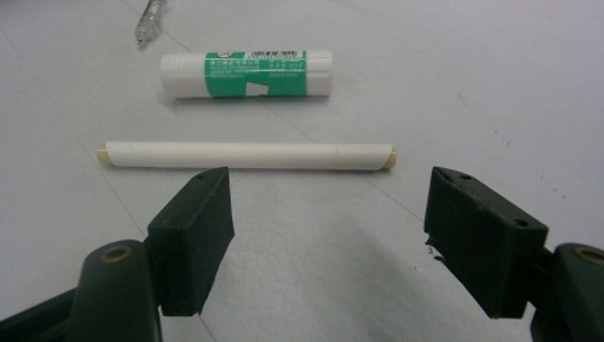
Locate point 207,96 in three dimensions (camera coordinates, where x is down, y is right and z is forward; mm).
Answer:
(-44, -56, 184)

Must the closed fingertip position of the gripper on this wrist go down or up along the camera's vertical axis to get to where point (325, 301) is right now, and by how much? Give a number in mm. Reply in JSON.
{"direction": "down", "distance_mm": 45}

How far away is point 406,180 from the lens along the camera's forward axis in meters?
0.152

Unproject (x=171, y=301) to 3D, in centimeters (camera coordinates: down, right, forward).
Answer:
(2.9, -2.9, 6.9)

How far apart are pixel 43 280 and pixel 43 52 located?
0.190 metres

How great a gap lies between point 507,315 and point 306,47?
19.8cm

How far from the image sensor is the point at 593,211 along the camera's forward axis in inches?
5.49

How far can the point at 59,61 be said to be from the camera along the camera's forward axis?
22.3 centimetres

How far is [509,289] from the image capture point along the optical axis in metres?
0.068

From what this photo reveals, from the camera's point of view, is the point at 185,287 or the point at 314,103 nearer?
the point at 185,287

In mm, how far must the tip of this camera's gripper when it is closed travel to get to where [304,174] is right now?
45

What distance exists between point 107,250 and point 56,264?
0.313 ft

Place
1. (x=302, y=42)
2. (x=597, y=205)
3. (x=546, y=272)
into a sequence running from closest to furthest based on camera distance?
(x=546, y=272) < (x=597, y=205) < (x=302, y=42)

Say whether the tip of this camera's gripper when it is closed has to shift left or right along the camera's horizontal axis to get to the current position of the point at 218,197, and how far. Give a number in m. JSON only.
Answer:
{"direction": "left", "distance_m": 0.032}

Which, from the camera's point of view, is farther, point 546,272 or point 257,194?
point 257,194

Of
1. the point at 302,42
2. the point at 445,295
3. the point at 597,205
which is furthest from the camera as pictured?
the point at 302,42

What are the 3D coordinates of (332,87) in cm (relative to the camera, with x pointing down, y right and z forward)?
(-5.2, 2.0, 19.4)

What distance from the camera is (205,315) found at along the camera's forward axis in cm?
11.9

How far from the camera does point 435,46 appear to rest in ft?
0.711

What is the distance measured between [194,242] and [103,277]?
0.060ft

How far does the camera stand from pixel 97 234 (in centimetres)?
14.0

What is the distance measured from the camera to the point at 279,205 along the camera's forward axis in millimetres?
146

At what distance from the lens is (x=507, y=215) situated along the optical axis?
0.069 m

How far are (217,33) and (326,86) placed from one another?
4.54 inches

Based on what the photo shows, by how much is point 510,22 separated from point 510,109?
3.92 inches

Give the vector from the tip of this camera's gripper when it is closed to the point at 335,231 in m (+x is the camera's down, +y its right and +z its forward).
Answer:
(0.021, 0.006, 0.025)

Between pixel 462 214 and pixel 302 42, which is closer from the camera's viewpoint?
pixel 462 214
